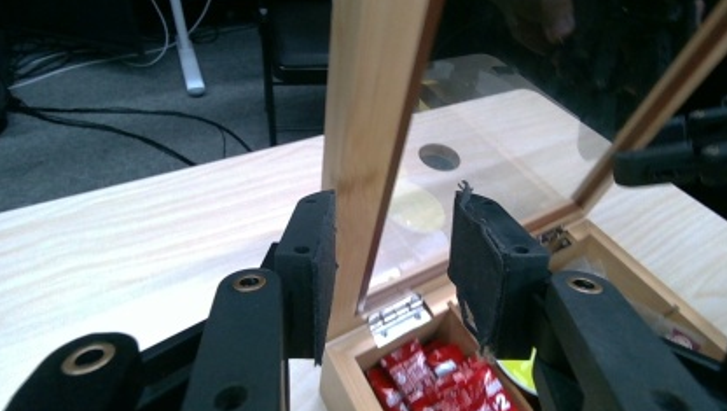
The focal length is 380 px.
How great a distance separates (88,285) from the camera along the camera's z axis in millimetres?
289

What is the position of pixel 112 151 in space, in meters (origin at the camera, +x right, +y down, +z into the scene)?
(-0.871, -0.189, 1.309)

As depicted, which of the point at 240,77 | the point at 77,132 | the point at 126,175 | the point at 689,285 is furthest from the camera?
the point at 240,77

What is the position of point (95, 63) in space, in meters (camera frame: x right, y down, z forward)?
(-1.193, -0.631, 1.673)

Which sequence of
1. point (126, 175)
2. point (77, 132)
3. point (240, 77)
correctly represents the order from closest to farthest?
point (126, 175) < point (77, 132) < point (240, 77)

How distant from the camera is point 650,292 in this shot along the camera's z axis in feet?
0.846

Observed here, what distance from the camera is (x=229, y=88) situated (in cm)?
165.9

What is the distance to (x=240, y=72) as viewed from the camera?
5.775 ft

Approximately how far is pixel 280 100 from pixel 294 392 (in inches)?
60.89

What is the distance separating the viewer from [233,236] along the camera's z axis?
336 millimetres

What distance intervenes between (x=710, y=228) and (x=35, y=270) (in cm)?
65.3

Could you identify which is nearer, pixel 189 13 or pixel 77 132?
pixel 77 132

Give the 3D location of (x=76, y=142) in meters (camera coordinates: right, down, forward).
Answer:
(-1.006, -0.221, 1.316)

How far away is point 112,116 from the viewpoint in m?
1.440

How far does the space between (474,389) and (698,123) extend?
223mm

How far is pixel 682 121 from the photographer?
0.244 meters

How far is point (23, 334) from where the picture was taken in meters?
0.260

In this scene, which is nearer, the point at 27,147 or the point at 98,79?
the point at 27,147

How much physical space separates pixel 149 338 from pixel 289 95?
1.548 meters

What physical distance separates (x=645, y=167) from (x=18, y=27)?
2.116m

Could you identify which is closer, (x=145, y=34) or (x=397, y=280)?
(x=397, y=280)

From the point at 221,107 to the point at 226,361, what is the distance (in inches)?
65.54

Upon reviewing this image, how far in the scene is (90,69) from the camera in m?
1.640
